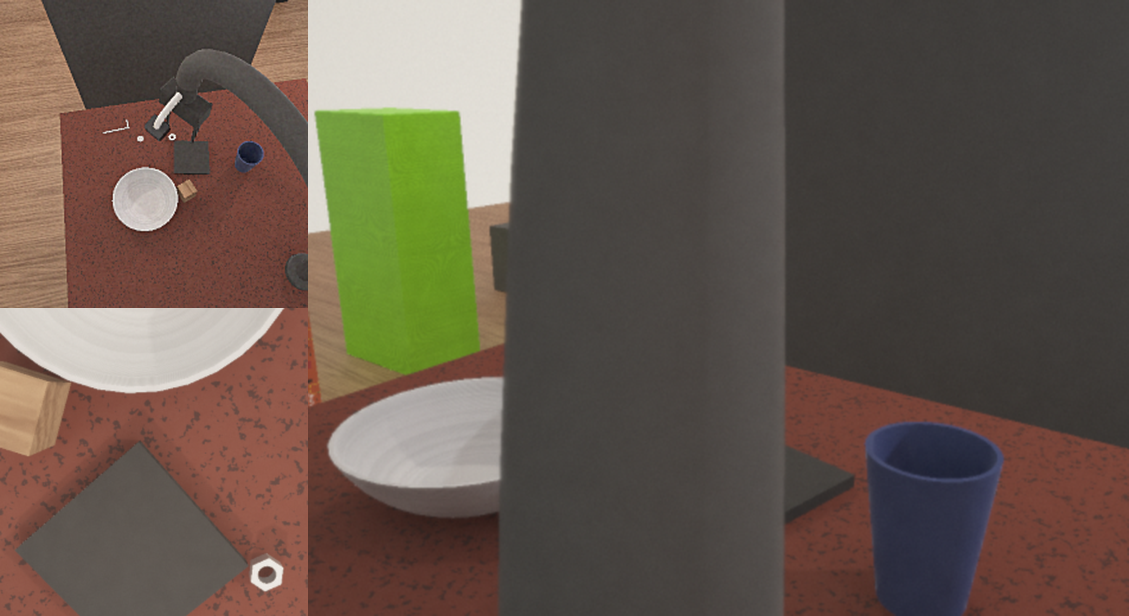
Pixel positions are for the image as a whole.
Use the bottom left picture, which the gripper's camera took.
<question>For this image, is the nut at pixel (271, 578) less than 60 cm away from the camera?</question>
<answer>Yes</answer>
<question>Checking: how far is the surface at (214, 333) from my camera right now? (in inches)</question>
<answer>Roughly 10.0 in.</answer>
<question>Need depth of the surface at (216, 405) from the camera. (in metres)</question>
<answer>Estimated at 0.283 m.</answer>
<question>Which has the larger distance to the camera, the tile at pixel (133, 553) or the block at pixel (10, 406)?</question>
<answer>That's the tile.</answer>
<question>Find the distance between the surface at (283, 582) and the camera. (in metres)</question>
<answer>0.298 m.</answer>
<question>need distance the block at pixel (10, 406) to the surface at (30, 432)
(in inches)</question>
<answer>About 0.6 in, straight-line.</answer>
